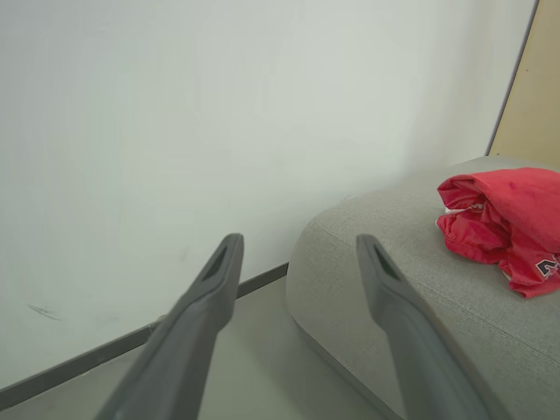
Ranking point [269, 339] and point [485, 227] by distance from the camera, which comes out farther? Use a full sentence.
Answer:
Checking point [269, 339] against point [485, 227], the farther from the camera turns out to be point [269, 339].
Please tell me whether point [259, 156] or point [322, 342] is farther from the camera. Use a full sentence.
Answer:
Of point [259, 156] and point [322, 342], the more remote from the camera is point [259, 156].
Figure out whether point [500, 91] or point [8, 113] is nearer the camera. Use a full sentence.
Answer:
Of point [8, 113] and point [500, 91], the camera is closer to point [8, 113].
How far is point [300, 23] away from point [322, 342]? I need it in meters. Use a full sentence.
Answer:
A straight line from point [300, 23] to point [322, 342] would be 0.694 meters long.
Give me the range from the camera to point [300, 23]. I need it in meters. Use a full sentence.
Answer:
Seen from the camera, point [300, 23] lies at a depth of 0.649 meters.
